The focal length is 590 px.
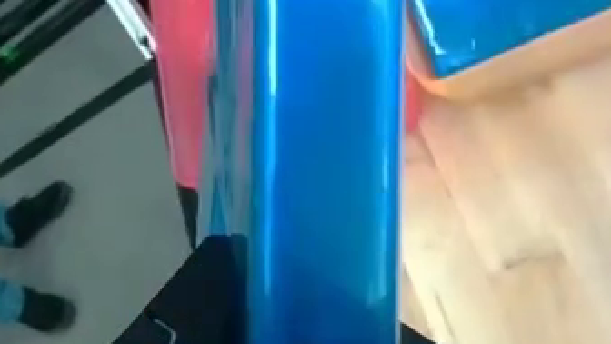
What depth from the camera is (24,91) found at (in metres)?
2.041

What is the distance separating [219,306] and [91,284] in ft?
5.557

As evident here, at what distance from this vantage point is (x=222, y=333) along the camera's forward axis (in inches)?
2.70

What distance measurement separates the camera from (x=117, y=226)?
1.650 m

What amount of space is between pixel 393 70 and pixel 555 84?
1.254 ft

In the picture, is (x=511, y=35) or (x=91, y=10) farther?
(x=91, y=10)

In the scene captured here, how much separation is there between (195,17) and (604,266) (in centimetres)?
37.5

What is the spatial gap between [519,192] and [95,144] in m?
1.598

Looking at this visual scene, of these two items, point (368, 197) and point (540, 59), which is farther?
point (540, 59)

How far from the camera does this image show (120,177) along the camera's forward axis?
66.82 inches

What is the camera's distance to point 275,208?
0.201 ft

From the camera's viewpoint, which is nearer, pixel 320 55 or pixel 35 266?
pixel 320 55

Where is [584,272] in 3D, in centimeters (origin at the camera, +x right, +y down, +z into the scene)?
(15.9, 5.8, 37.6)

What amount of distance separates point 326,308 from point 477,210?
36.5 centimetres

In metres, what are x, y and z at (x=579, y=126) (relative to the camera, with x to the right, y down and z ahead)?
(0.166, -0.028, 0.400)

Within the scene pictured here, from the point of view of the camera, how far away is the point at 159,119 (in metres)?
1.701

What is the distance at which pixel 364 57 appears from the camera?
0.207ft

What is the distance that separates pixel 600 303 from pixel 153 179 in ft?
4.605

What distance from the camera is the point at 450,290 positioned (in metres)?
0.404

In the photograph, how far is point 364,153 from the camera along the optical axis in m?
0.063

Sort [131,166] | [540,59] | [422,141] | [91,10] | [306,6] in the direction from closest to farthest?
[306,6] < [540,59] < [422,141] < [91,10] < [131,166]

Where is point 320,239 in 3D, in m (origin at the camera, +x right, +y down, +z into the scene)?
(0.001, 0.007, 0.062)

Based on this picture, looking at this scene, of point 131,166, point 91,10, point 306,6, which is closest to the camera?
point 306,6
